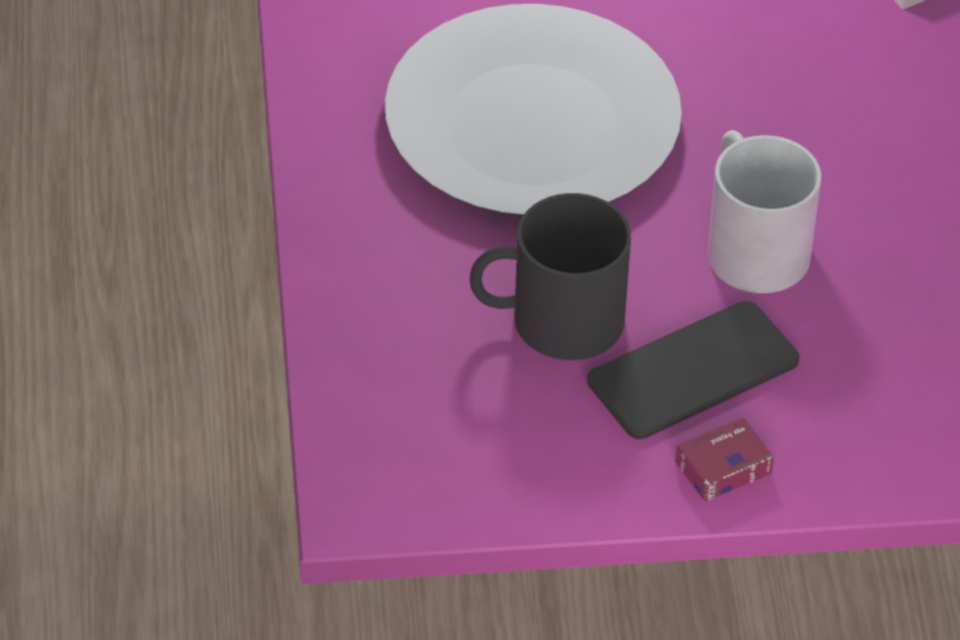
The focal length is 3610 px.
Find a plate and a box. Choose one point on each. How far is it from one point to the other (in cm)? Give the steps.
Plate: at (532, 107), depth ≈ 301.9 cm
Box: at (724, 459), depth ≈ 274.9 cm
Gap across the image ≈ 31.8 cm
Depth gap = 301.9 - 274.9 = 27.0 cm
Total distance = √(gap across the image² + depth gap²) = √(31.8² + 27.0²) = 41.7 cm
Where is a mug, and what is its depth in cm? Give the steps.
Pixel: (565, 276)
Edges: (517, 329), (626, 220)
Size in pixels = √((626 - 517)² + (329 - 220)²) = 154 px
True size ≈ 12.5 cm
Depth = focal length × true size / size in pixels = 3610 × 12.5 / 154 = 293.0 cm
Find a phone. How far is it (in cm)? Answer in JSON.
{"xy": [692, 369], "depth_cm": 282.5}
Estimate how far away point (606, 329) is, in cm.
282.7
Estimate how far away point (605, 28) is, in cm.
305.7
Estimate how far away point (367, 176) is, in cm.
296.8
